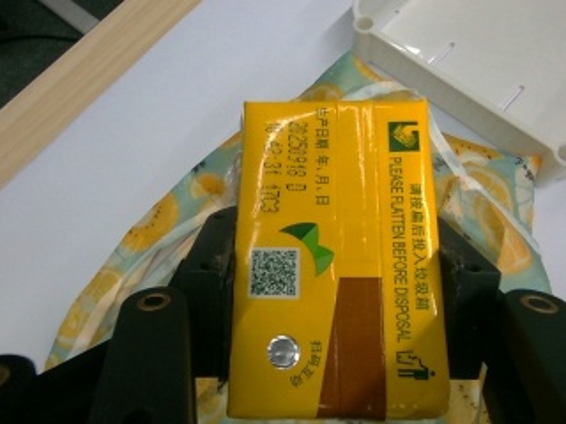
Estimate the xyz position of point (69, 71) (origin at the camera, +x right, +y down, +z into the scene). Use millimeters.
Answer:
(-202, -134, 363)

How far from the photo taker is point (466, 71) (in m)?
0.297

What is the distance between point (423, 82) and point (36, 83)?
1.142 feet

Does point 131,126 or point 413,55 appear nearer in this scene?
point 413,55

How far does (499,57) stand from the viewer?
29.8 cm

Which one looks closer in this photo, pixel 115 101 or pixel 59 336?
pixel 59 336

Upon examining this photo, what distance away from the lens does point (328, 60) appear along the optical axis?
0.314 metres

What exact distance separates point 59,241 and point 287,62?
0.742ft

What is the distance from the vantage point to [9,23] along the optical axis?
4.116ft

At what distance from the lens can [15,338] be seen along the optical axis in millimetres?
263

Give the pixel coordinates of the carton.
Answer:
(338,257)

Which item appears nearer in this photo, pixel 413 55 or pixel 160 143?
pixel 413 55

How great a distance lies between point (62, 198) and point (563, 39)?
412 mm

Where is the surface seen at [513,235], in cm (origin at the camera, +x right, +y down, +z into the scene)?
(12.1, 1.3, 19.8)

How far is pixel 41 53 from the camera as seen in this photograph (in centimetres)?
120.4

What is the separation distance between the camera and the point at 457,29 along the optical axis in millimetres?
311

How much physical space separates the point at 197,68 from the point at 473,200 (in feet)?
0.791

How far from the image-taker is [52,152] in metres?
0.310
